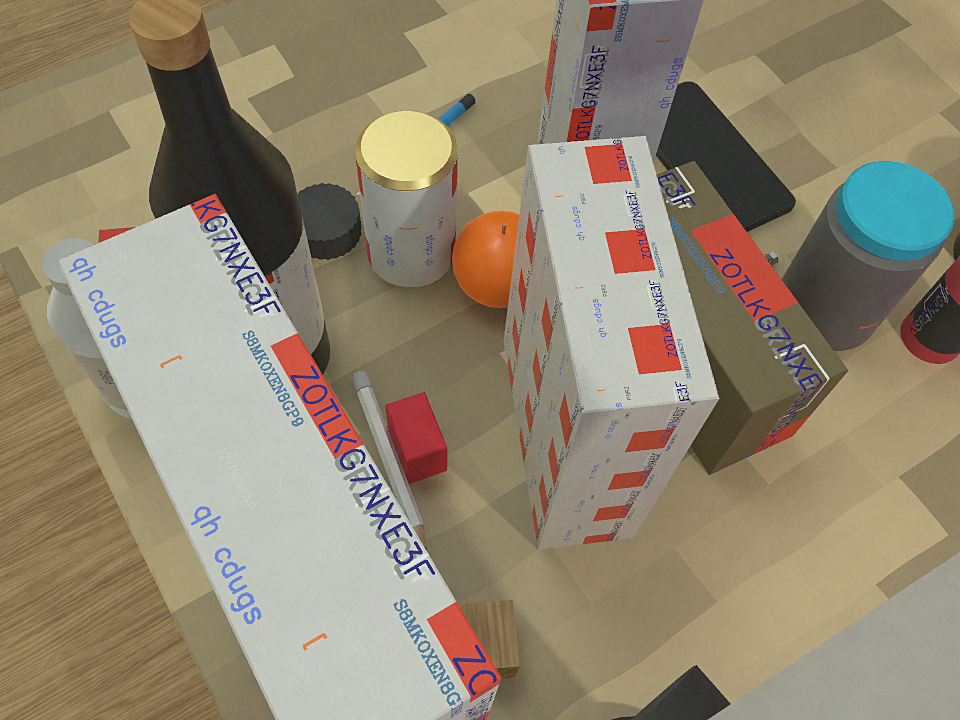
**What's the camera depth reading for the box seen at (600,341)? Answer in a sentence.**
I'd say 16.8 inches.

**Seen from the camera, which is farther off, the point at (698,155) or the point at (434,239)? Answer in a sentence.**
It's the point at (698,155).

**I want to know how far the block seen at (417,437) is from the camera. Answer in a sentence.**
It's roughly 23.0 inches from the lens.

